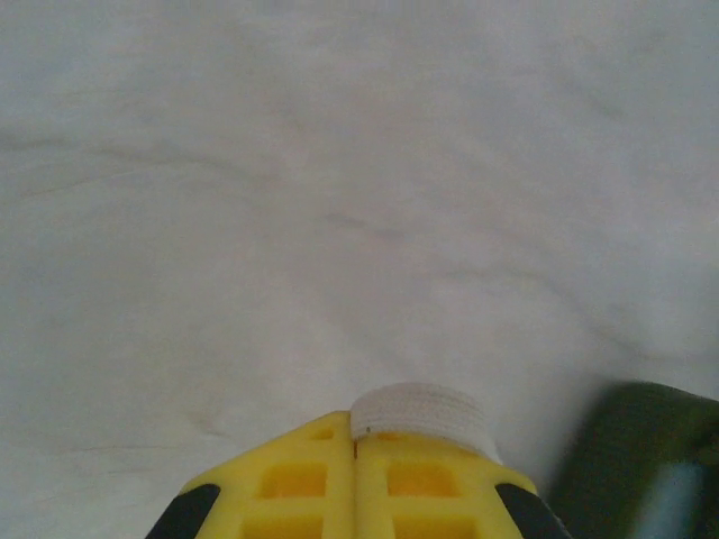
Distance between the spot at (119,305) and the spot at (205,183) please
Measure in centimetres.
Answer:
Around 4.4 cm, point to point.
quick check: the spot at (698,32) or the spot at (205,183) closer to cam?
Answer:
The spot at (205,183) is nearer.
what is distance between the spot at (686,387) and the spot at (242,70)
Measure in centimetres.
Answer:
Roughly 32.1 cm.
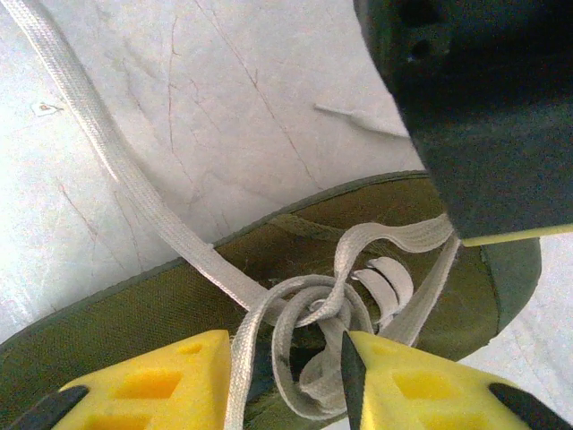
Distance between the spot at (317,234) and the spot at (264,375) please
Measure in centimetres.
Answer:
Around 5.7 cm, point to point.
quick check: the spot at (264,375) or the spot at (277,194) closer to cam?
Answer:
The spot at (264,375) is nearer.
what is distance between the spot at (253,290) and the spot at (299,132)
Measure in centimetres.
Answer:
Roughly 8.8 cm.
